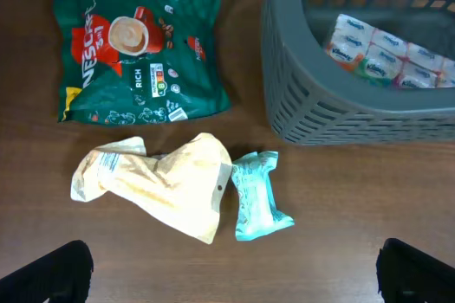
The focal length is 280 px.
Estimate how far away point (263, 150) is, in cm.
43.8
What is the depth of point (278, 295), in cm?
39.7
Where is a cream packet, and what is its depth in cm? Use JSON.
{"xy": [165, 187], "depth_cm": 38.1}
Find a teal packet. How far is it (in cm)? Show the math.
Pixel: (256, 195)
Opposite edges: (247, 154), (266, 235)
Span in the image = √((266 − 247)² + (235 − 154)²) = 83 px
Real span ≈ 11.5 cm
Distance = focal length × real span / span in the image = 280 × 11.5 / 83 = 38.8 cm
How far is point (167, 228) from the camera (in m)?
0.40
